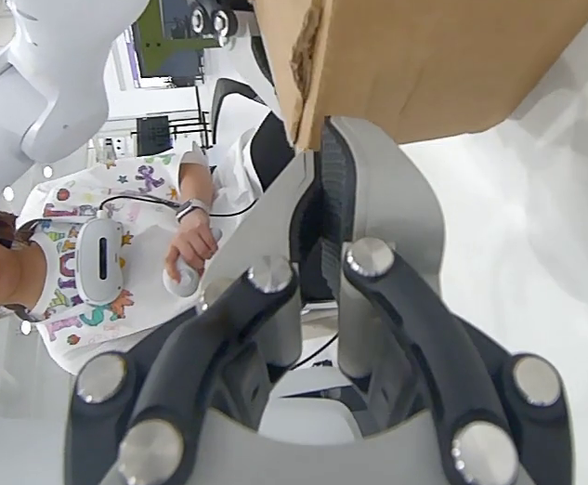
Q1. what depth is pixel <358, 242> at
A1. 8.9 cm.

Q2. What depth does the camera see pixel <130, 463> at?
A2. 6.2 cm.

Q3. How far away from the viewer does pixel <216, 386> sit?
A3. 7.5 cm.

